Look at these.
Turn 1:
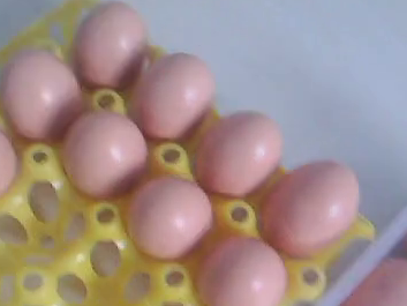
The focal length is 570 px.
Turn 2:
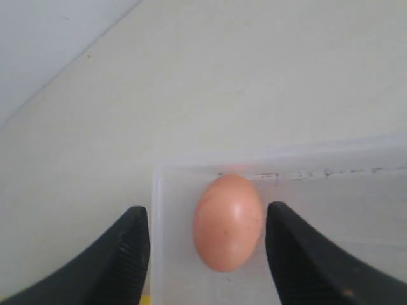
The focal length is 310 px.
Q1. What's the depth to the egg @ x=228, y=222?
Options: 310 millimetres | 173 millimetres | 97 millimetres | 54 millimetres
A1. 173 millimetres

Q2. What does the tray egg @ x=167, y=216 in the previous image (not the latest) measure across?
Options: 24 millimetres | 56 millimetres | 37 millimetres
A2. 37 millimetres

